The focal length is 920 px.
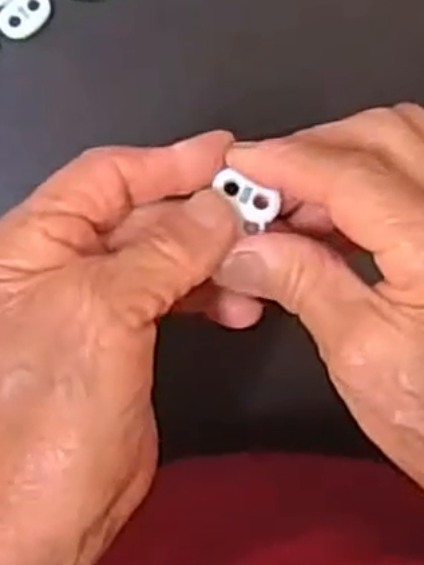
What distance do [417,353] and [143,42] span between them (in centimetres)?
19.5

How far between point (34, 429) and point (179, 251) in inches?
2.56

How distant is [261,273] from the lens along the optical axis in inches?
11.04

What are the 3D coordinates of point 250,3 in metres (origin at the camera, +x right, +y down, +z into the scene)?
(0.016, -0.119, 0.384)

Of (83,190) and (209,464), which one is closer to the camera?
(83,190)

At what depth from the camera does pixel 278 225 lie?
0.975ft

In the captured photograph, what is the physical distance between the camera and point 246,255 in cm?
28.1

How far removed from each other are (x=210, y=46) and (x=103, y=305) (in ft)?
0.58

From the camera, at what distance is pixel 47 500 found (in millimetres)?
242

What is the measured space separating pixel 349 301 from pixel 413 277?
0.99 inches

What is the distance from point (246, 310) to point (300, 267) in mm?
41

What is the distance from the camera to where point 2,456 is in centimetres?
24.4

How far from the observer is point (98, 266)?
254mm

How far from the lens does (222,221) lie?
276 mm

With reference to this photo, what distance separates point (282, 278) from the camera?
278 mm

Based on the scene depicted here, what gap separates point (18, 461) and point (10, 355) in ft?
0.09

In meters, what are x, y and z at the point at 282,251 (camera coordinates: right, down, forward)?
(0.021, -0.009, 0.278)

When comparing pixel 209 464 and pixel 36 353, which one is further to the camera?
pixel 209 464

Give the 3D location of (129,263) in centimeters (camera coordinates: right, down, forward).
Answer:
(-2.3, -0.5, 25.8)

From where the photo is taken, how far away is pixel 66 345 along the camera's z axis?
24.4 cm
